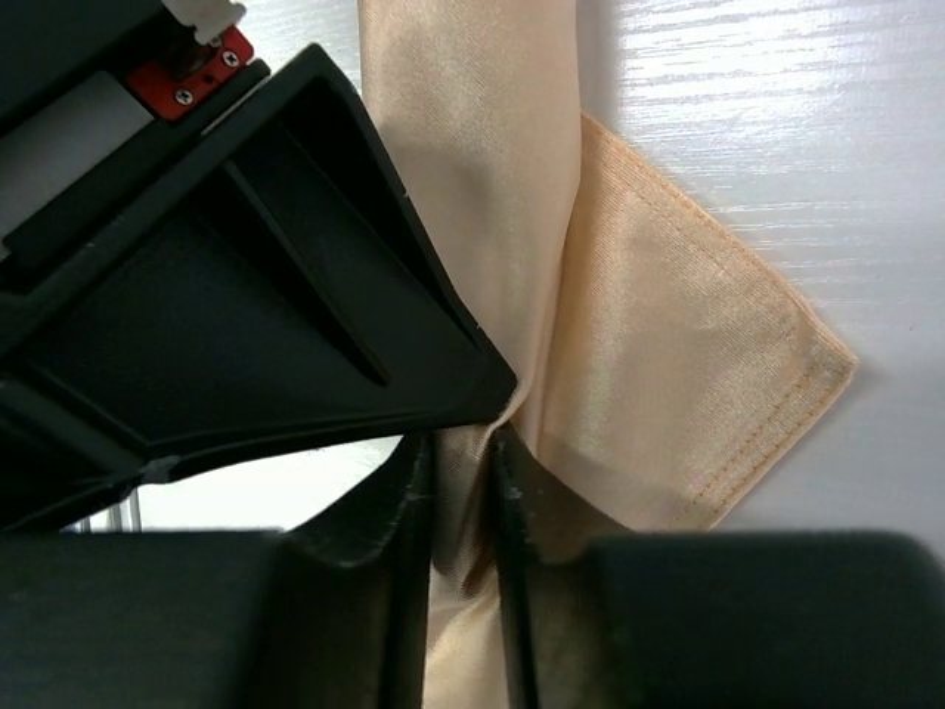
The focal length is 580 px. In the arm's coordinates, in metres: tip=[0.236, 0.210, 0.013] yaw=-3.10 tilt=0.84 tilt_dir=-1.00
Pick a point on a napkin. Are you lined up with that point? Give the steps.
Napkin: pixel (679, 371)
Where the gripper would land if lowered vertically: (462, 436)
Offset right in the picture: about 0.051 m
Offset up in the picture: about 0.020 m
Picture right, in the arm's axes = (cos(yaw), sin(yaw)) = (cos(-3.10), sin(-3.10)) = (-0.999, -0.042)
Picture up, in the arm's axes = (-sin(yaw), cos(yaw)) = (0.042, -0.999)
Move = offset right * picture right + offset up * picture up = 0.051 * (-0.999, -0.042) + 0.020 * (0.042, -0.999) = (-0.050, -0.022) m
New position = tip + move = (0.236, 0.210) + (-0.050, -0.022) = (0.186, 0.188) m
Length of the move = sqrt((-0.050)^2 + (-0.022)^2) = 0.055 m
Lined up (within 0.02 m)? 0.055 >= 0.02, so no
